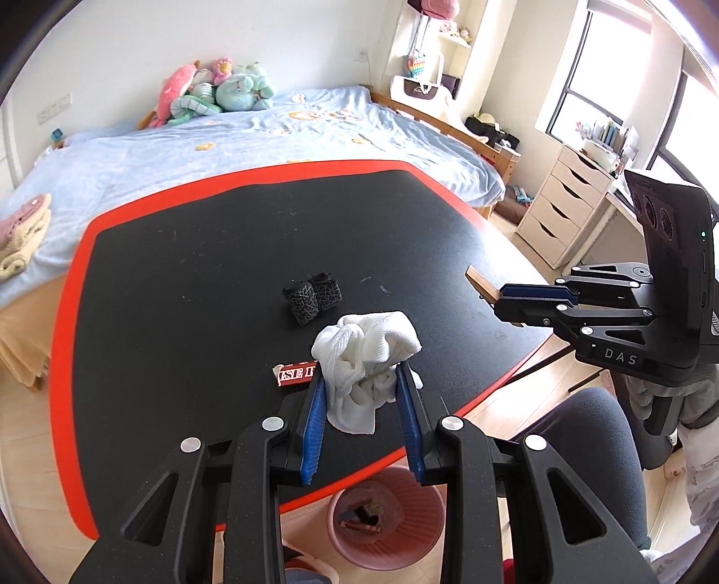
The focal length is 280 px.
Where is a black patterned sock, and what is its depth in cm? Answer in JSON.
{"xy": [300, 294], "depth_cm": 25.0}
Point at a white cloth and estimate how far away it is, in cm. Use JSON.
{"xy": [358, 351], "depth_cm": 10.5}
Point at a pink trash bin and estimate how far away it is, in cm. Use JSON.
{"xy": [413, 518], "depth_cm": 45.4}
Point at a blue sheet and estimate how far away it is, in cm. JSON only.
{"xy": [358, 132], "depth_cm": 92.0}
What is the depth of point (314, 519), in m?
0.49
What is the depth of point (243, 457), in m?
0.06
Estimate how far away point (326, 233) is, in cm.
37.1
